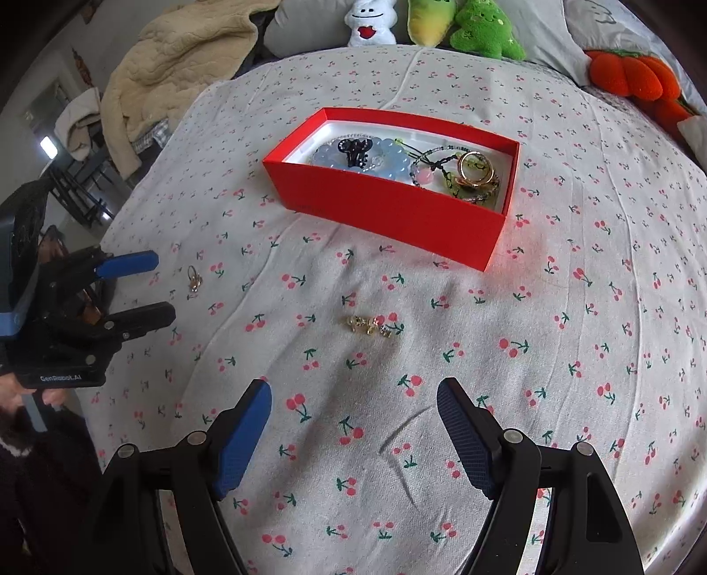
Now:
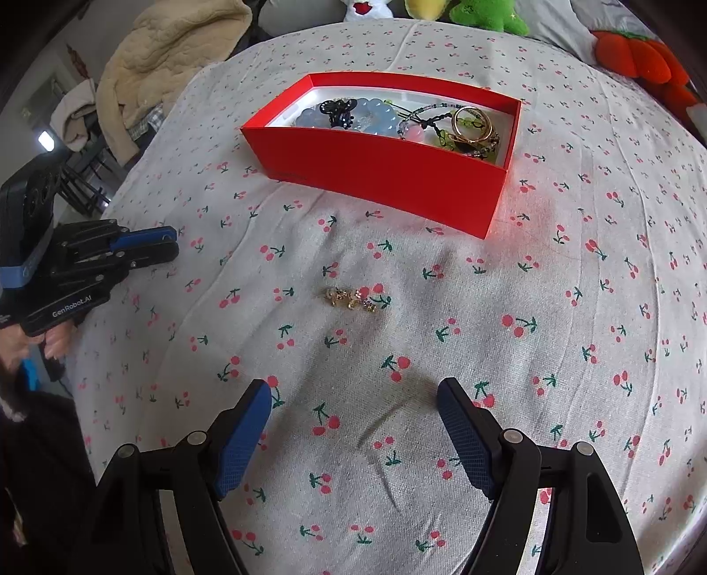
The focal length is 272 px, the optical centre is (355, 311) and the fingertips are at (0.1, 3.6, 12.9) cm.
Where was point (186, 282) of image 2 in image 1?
[209, 305]
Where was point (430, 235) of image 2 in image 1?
[437, 269]
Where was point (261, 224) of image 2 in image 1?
[282, 254]
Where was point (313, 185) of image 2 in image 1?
[330, 218]
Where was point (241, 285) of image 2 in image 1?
[265, 311]
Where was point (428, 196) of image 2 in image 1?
[436, 235]
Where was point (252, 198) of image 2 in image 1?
[271, 228]
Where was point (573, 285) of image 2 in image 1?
[561, 310]
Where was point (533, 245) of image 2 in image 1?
[526, 276]
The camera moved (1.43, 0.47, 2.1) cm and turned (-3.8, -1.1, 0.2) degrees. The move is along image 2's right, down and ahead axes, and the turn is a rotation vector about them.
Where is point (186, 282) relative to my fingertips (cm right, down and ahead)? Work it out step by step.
In image 1: (209, 305)
Lens distortion: too large to triangulate
Estimated depth ≈ 17.6 cm
Right of the camera ≈ -12.6 cm
Down from the camera ≈ -2.1 cm
From the fingertips = (right, down, depth) - fingertips = (-12.6, -2.1, 17.6) - (0.1, 3.6, 12.9) = (-12.7, -5.7, 4.7) cm
Would the fingertips close on that exact spot? no
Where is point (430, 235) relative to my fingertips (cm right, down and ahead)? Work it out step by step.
In image 1: (437, 269)
Lens distortion: too large to triangulate
Estimated depth ≈ 14.7 cm
Right of the camera ≈ 4.3 cm
Down from the camera ≈ -4.3 cm
From the fingertips = (right, down, depth) - fingertips = (4.3, -4.3, 14.7) - (0.1, 3.6, 12.9) = (4.2, -7.9, 1.8) cm
Would the fingertips close on that exact spot? no
